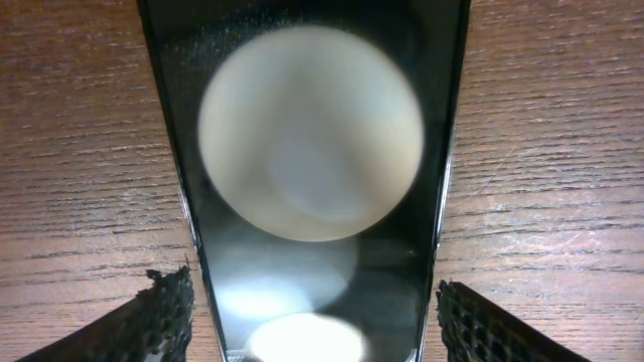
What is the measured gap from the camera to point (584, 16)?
0.077 metres

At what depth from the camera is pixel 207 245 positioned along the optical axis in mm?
103

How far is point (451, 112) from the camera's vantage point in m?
0.085

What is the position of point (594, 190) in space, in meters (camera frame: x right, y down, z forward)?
(0.079, 0.003, 0.095)

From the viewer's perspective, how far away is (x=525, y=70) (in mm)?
82

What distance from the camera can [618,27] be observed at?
0.255ft

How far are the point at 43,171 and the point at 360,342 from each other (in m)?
0.118

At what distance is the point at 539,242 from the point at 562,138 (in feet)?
0.111

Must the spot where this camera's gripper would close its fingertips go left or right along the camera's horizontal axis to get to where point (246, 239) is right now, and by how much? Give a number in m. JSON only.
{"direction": "left", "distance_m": 0.023}

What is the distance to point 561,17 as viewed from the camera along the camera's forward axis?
3.04 inches

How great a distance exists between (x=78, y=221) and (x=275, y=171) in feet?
0.228

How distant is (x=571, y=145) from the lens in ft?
0.294

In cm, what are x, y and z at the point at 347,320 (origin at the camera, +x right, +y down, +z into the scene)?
(0.9, 4.8, 11.3)

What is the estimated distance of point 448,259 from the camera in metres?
0.106

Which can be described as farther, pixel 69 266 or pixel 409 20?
pixel 69 266

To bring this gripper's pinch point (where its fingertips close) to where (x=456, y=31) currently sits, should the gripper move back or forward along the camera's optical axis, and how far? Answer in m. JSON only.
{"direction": "back", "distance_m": 0.017}

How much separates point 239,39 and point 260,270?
6.9 centimetres

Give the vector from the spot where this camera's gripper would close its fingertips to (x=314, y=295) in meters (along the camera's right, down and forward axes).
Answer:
(-0.002, 0.004, 0.013)

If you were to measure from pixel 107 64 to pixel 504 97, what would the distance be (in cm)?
10.4

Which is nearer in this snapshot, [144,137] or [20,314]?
[144,137]

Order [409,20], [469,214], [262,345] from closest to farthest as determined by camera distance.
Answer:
[409,20] → [469,214] → [262,345]

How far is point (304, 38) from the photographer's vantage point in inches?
3.06

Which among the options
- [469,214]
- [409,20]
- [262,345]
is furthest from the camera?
[262,345]

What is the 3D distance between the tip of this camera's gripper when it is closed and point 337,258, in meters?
0.013

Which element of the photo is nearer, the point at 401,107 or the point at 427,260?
the point at 401,107

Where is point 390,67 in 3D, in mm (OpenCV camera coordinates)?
(17, -28, 80)

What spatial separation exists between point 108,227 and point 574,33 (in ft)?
0.470
